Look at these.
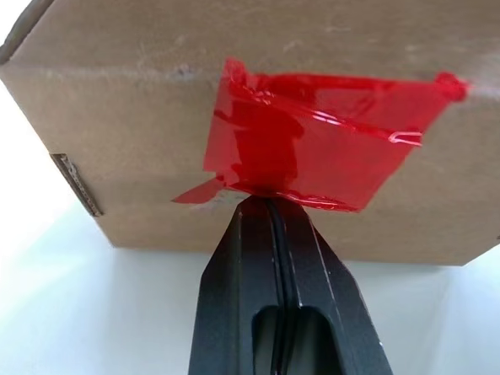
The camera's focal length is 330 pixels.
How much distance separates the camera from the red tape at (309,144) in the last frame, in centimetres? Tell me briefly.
6.9 cm.
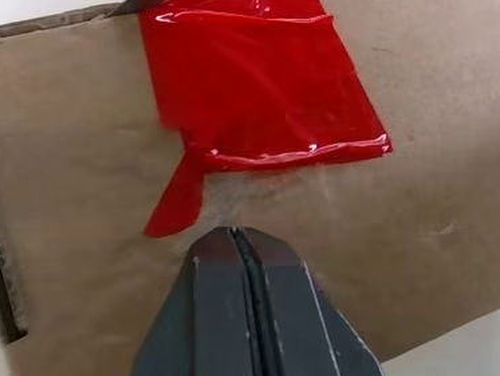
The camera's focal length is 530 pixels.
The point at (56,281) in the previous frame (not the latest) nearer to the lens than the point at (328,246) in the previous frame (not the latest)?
nope
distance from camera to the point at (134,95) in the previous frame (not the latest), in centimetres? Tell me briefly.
Close to 6.6 cm.
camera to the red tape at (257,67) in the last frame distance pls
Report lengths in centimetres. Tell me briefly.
Estimated at 12.2 cm.
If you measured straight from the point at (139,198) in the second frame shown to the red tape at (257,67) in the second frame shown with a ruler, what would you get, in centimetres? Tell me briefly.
approx 4.2 cm
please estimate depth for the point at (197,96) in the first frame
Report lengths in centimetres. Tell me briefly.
Around 6.4 cm.
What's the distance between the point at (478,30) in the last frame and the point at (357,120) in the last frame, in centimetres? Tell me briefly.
4.9 cm
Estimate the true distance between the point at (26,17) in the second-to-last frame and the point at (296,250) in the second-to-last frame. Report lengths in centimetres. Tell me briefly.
Around 8.0 cm, point to point.
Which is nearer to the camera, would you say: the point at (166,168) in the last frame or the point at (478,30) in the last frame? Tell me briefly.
The point at (166,168) in the last frame is the nearer one.
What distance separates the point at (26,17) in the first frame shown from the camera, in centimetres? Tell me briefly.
About 7.3 cm.
